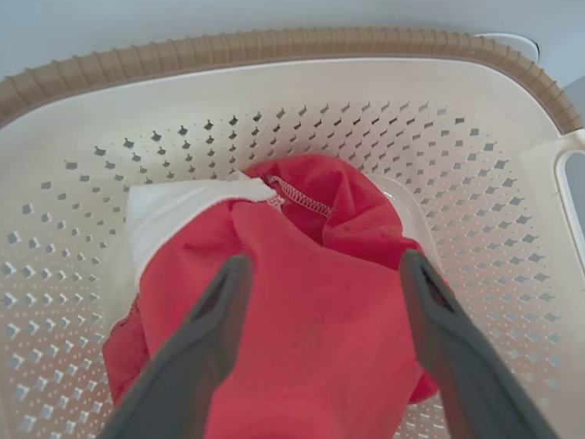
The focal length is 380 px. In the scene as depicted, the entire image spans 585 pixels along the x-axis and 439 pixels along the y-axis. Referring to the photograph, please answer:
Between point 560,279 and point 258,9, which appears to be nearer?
point 258,9

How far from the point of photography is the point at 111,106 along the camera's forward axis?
0.152 metres

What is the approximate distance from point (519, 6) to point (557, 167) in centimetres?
8.1

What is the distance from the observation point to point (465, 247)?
0.251 m

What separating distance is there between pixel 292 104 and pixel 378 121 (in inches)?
2.34

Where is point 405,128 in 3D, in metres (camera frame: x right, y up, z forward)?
(0.068, 0.055, 0.224)

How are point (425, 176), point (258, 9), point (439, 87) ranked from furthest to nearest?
point (425, 176) → point (439, 87) → point (258, 9)

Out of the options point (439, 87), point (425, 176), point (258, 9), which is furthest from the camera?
point (425, 176)

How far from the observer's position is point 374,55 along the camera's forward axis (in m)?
0.167

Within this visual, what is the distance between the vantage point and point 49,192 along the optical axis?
0.564ft

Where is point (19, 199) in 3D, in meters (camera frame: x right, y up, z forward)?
(-0.107, 0.008, 0.159)

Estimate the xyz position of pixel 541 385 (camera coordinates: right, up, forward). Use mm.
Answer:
(138, -93, 200)

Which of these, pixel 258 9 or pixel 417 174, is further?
pixel 417 174

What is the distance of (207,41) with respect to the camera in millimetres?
149

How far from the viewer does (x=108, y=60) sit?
145mm

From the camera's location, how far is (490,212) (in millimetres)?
224

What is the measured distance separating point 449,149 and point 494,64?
6.8 centimetres

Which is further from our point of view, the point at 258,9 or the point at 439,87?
the point at 439,87

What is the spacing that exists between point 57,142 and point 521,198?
22.5 cm

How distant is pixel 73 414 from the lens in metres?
0.208

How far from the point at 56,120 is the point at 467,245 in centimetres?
23.6

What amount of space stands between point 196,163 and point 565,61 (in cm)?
23.9

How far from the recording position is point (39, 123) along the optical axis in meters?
0.141
